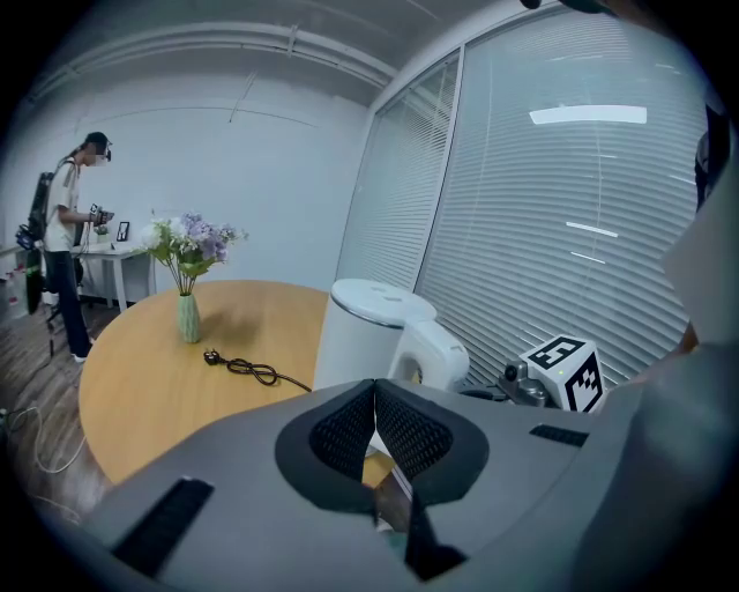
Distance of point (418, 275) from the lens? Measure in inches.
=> 28 in
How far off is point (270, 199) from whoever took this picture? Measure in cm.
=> 137 cm
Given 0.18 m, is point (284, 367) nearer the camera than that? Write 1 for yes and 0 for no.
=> 0
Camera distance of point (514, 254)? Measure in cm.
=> 41 cm
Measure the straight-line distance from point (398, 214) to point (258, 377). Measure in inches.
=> 37 in
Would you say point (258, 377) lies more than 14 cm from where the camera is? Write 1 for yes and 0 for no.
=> 1
